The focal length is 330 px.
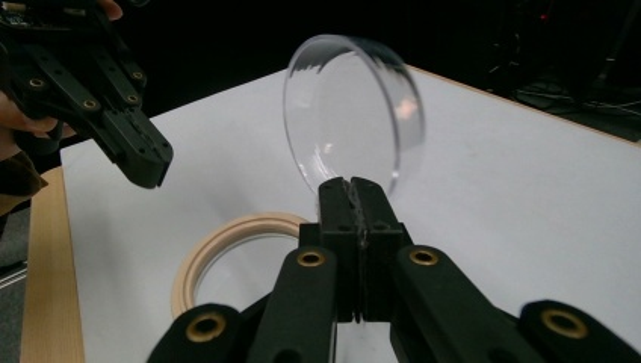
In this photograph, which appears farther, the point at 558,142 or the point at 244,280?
the point at 558,142

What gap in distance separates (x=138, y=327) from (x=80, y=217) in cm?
16.2

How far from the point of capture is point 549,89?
1.556 m

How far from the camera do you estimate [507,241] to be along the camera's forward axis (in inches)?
10.26

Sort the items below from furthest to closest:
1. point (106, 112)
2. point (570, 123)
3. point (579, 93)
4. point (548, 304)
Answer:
point (579, 93) → point (570, 123) → point (106, 112) → point (548, 304)

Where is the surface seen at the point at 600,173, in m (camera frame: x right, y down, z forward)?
(0.264, -0.007, 0.306)

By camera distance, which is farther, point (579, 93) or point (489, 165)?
point (579, 93)

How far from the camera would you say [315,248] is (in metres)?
0.074

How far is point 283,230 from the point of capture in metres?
0.182

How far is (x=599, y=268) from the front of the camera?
9.27 inches

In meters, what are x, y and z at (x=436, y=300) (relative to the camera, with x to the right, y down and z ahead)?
(0.020, 0.021, 0.056)

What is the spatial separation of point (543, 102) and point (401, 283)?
184.7 cm

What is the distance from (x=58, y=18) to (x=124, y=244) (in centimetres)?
19.4

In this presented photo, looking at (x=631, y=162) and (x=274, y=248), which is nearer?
(x=274, y=248)

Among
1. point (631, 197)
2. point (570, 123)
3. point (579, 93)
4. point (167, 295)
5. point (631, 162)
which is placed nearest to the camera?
point (167, 295)

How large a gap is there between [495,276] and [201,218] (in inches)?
10.06

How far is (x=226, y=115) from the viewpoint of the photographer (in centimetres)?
45.9

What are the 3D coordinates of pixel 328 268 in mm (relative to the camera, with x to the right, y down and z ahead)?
(2, 18, 67)

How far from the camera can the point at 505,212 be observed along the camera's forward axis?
11.12 inches

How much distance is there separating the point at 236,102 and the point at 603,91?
5.498 feet

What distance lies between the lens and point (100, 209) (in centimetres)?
33.8

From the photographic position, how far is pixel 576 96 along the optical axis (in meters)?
1.462

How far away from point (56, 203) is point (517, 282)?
17.59 inches
